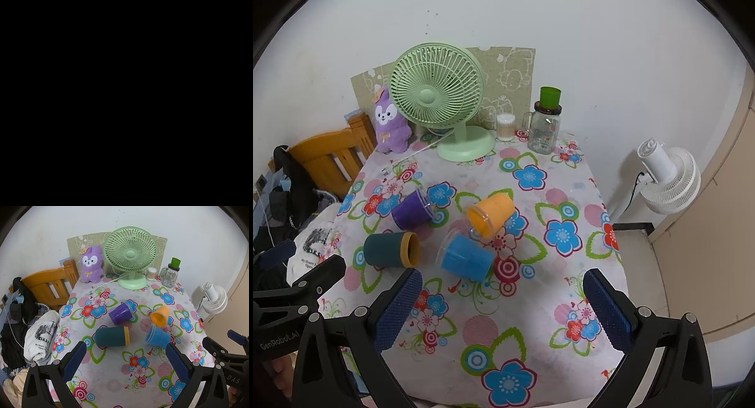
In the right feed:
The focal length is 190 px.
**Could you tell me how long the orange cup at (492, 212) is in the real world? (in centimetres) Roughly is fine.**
9 cm

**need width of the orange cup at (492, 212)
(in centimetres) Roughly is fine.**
6 cm

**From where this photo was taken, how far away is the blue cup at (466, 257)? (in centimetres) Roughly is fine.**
29 cm

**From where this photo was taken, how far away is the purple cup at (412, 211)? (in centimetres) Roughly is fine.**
34 cm

